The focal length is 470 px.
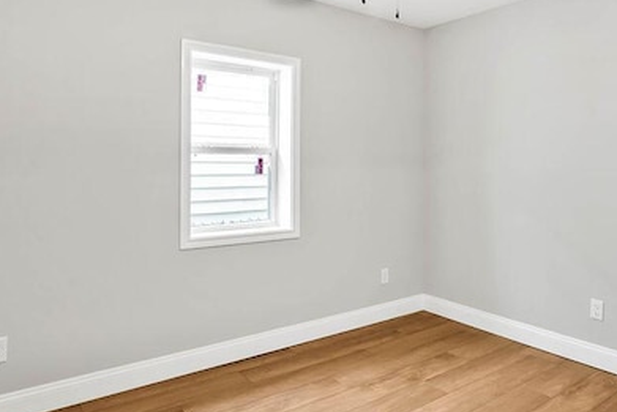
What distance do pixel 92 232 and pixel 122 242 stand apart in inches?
6.5

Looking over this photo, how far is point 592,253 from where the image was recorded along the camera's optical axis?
2934mm

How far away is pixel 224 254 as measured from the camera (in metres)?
3.28

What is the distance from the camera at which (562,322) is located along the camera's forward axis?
3.14m

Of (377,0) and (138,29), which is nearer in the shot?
(138,29)

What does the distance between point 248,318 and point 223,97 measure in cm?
154

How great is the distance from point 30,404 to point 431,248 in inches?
117

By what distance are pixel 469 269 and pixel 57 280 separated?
9.41ft

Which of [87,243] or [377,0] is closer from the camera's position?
[87,243]

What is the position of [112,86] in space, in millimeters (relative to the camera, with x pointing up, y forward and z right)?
(695, 2855, -1099)

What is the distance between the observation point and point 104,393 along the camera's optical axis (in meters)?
2.92

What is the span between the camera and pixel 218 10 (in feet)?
10.3

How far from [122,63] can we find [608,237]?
317 cm

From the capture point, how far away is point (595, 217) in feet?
9.53

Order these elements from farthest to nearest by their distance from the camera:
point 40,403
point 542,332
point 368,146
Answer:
point 368,146 > point 542,332 > point 40,403

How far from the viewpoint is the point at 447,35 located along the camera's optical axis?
12.8ft

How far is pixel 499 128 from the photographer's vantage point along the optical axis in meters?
3.51

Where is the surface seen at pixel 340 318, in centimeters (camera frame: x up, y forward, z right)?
(-87, 377, 27)

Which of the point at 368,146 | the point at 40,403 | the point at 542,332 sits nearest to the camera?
the point at 40,403

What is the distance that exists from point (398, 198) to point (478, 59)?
1336mm

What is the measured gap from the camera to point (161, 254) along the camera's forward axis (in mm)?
3058

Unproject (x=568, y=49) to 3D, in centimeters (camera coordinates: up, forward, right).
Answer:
(107, 299, 179)
